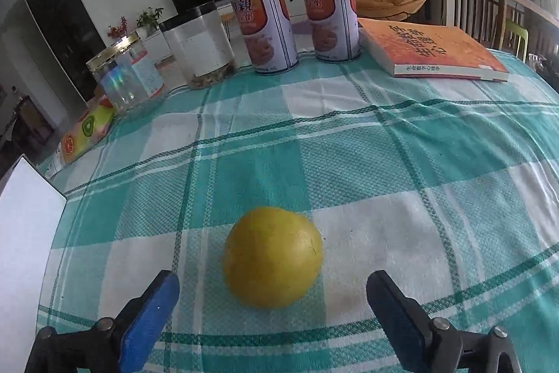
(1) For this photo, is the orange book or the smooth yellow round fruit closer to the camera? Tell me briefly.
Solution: I'd say the smooth yellow round fruit.
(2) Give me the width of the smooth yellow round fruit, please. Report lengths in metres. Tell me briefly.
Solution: Around 0.046 m, I'd say.
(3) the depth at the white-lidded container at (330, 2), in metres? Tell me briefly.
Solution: Roughly 0.198 m.
